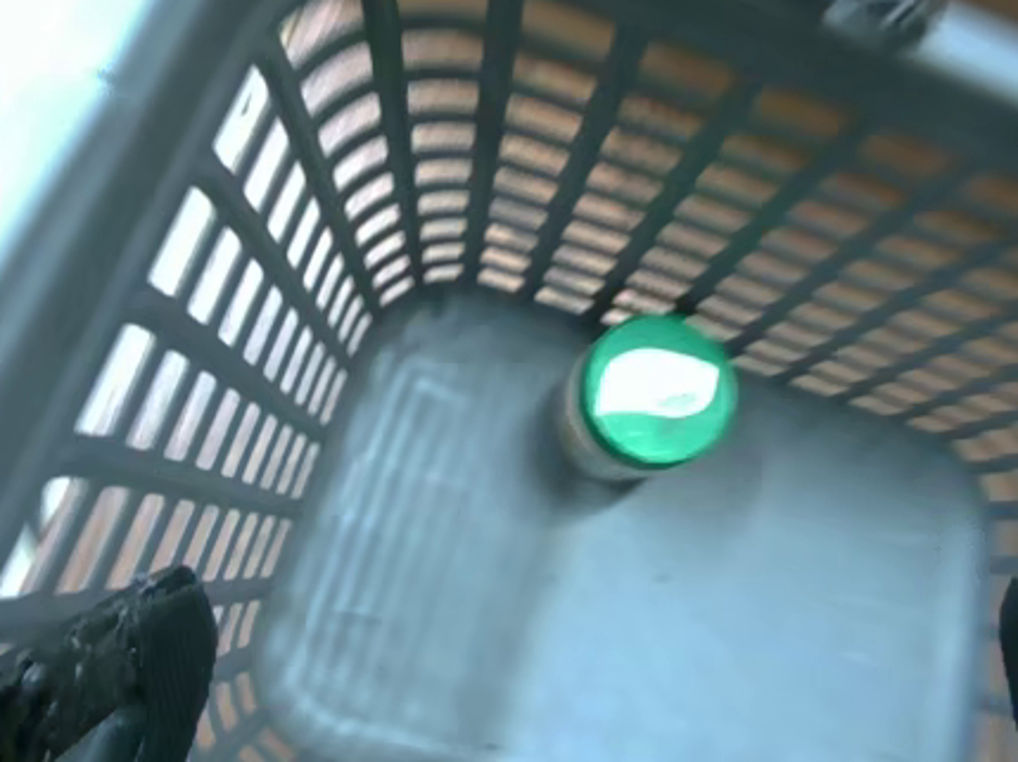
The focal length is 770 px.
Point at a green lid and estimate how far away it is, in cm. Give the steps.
Position in the image: (660, 378)
Edge pixels: (582, 391), (734, 391)
Size in pixels = 734 - 582 = 152 px
True size ≈ 6.5 cm
Depth = focal length · true size / size in pixels = 770 · 6.5 / 152 = 32.9 cm
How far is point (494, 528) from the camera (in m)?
0.38
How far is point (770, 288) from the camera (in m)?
0.33
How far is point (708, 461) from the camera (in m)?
0.41
